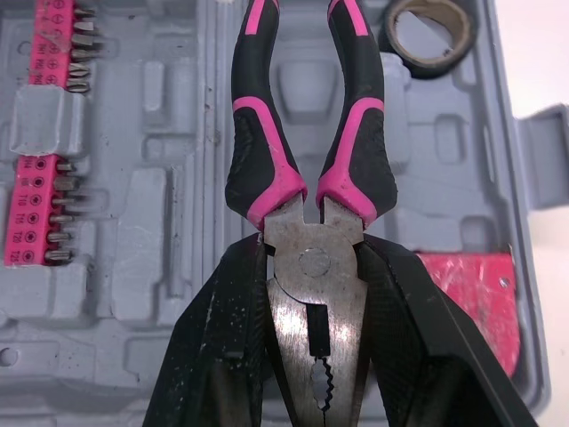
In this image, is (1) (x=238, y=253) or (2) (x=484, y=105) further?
(2) (x=484, y=105)

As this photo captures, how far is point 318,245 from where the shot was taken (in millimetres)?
84

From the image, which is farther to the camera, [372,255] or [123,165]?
[123,165]

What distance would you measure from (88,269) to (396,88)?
152 mm

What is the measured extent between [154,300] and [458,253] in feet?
0.40

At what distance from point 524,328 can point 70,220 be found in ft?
0.62

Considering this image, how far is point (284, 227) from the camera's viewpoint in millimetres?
87

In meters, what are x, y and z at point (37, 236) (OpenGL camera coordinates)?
(-0.099, -0.008, -0.138)

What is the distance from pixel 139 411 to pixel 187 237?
65mm

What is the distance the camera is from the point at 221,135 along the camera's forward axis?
14.6 centimetres

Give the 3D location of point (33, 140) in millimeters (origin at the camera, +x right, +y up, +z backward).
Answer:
(-105, 31, -144)

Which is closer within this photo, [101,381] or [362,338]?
[362,338]

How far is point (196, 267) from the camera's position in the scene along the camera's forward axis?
0.14 m

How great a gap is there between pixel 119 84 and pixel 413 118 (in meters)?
0.14

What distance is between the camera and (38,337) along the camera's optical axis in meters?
0.14

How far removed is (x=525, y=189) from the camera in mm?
141

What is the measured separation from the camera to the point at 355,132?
0.313 feet

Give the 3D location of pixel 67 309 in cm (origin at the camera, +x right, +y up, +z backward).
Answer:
(-8.5, -3.7, -13.5)

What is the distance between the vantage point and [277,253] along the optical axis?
0.276ft

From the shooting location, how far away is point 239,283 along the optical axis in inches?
2.75

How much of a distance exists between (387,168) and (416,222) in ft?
0.19
